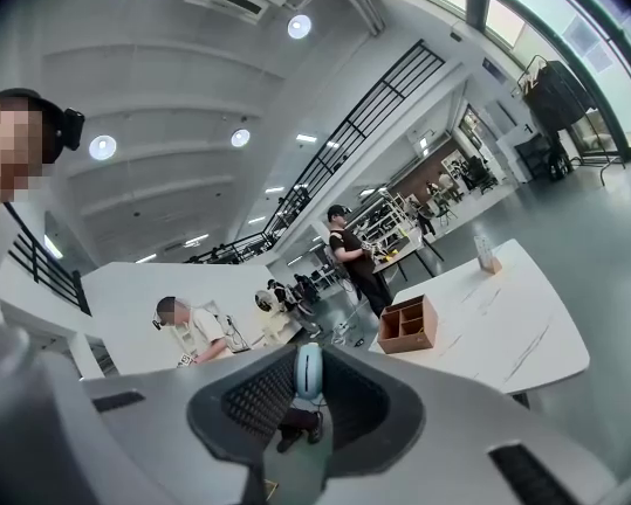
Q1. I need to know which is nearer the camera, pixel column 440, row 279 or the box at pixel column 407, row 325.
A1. the box at pixel column 407, row 325

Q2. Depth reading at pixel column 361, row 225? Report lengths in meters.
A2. approximately 4.71 meters

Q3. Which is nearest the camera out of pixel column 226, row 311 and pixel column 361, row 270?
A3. pixel column 361, row 270

